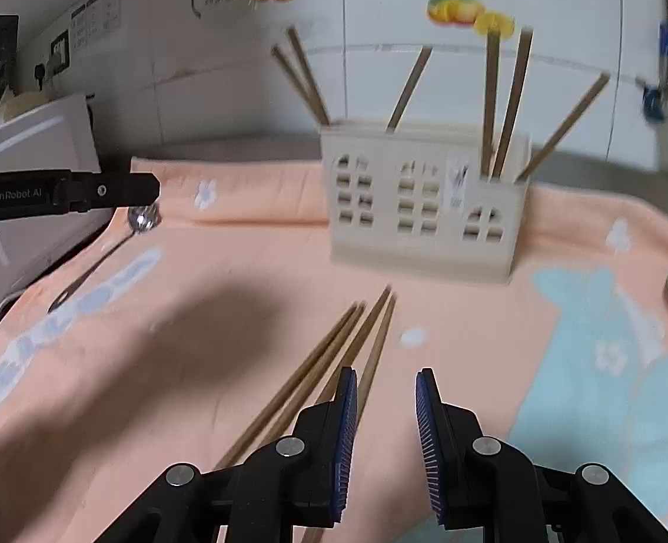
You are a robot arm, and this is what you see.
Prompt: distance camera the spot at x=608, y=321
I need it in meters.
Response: 0.268

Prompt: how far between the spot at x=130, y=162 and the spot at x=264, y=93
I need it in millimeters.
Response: 287

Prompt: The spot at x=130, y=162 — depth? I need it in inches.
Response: 21.7

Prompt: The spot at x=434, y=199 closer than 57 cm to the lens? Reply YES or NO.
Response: YES

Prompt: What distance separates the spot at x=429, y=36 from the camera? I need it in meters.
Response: 0.343

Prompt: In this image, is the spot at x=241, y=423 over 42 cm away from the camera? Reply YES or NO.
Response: NO

